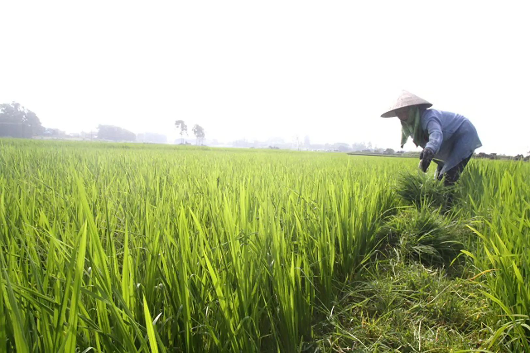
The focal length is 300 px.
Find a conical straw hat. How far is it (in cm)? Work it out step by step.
Pixel: (405, 102)
Opposite edges: (381, 114), (422, 98)
Apparent size = √((422 - 381)² + (114 - 98)²) = 44 px
Actual size ≈ 37.4 cm
Distance from the camera = focal length · actual size / apparent size = 300 · 37.4 / 44 = 255.0 cm
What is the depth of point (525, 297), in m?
1.000
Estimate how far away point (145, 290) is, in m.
0.932
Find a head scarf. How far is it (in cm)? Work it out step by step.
Pixel: (412, 127)
Opposite edges: (414, 106), (416, 146)
Apparent size = √((416 - 414)² + (146 - 106)²) = 40 px
Actual size ≈ 35.8 cm
Distance from the camera = focal length · actual size / apparent size = 300 · 35.8 / 40 = 268.5 cm
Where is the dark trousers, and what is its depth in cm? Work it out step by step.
Pixel: (452, 172)
Opposite edges: (440, 180), (472, 155)
Apparent size = √((472 - 440)² + (180 - 155)²) = 41 px
Actual size ≈ 38.3 cm
Distance from the camera = focal length · actual size / apparent size = 300 · 38.3 / 41 = 280.2 cm
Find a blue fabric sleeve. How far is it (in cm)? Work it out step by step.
Pixel: (433, 132)
Opposite edges: (431, 114), (436, 153)
Apparent size = √((436 - 431)² + (153 - 114)²) = 39 px
Actual size ≈ 31.0 cm
Distance from the camera = focal length · actual size / apparent size = 300 · 31.0 / 39 = 238.5 cm
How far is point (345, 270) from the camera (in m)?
1.289
